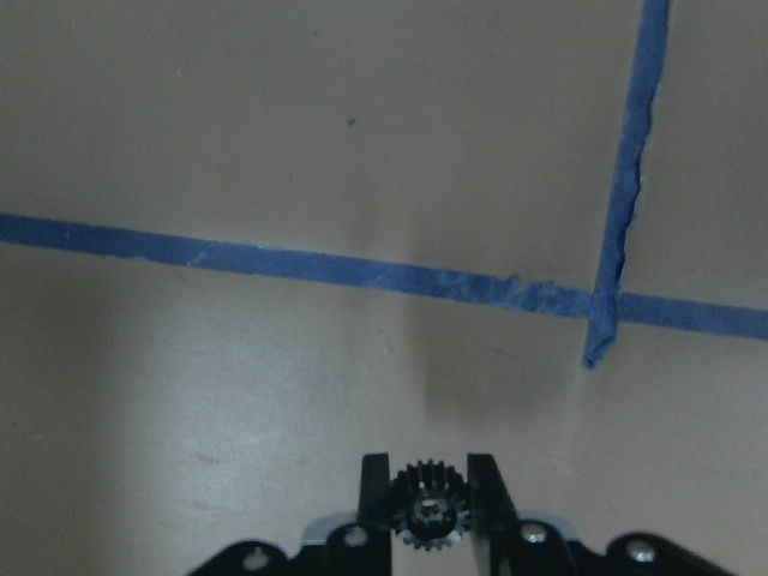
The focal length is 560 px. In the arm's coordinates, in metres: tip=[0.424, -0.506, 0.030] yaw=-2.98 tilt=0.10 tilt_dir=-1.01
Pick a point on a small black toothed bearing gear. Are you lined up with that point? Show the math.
Small black toothed bearing gear: pixel (430, 519)
Where the gripper would land: (427, 488)
Gap right in the picture ≈ 0.000 m
Gap up in the picture ≈ -0.004 m
Picture right, in the arm's axes = (cos(yaw), sin(yaw)) = (cos(-2.98), sin(-2.98)) = (-0.987, -0.161)
Picture up, in the arm's axes = (-sin(yaw), cos(yaw)) = (0.161, -0.987)
Move = gap right * picture right + gap up * picture up = 0.000 * (-0.987, -0.161) + (-0.004) * (0.161, -0.987) = (-0.001, 0.004) m
Goal = tip + move = (0.424, -0.506) + (-0.001, 0.004) = (0.423, -0.502) m
Distance to move = sqrt((-0.001)^2 + 0.004^2) = 0.004 m
Lined up (within 0.02 m)? 0.004 < 0.02, so yes
